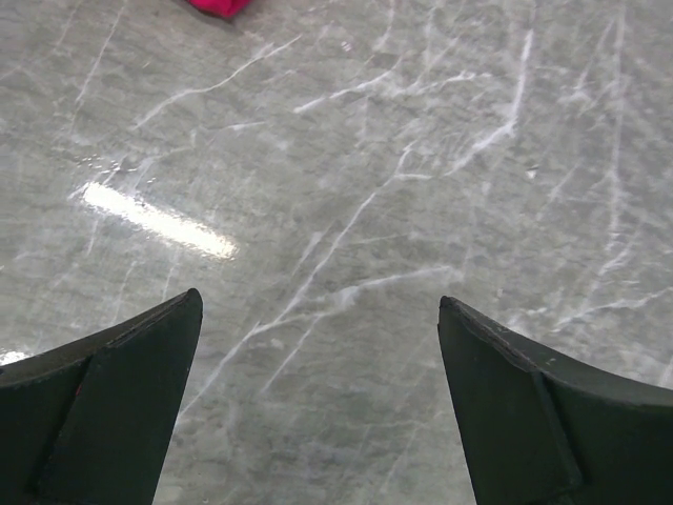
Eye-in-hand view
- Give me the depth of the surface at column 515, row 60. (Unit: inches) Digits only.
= 13.4
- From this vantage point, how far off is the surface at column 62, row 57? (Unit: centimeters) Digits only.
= 24.3
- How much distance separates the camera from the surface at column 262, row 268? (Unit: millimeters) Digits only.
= 263
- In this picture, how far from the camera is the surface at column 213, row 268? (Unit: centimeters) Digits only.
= 25.5
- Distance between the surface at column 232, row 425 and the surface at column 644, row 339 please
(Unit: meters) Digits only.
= 0.343
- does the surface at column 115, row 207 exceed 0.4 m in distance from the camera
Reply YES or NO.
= NO
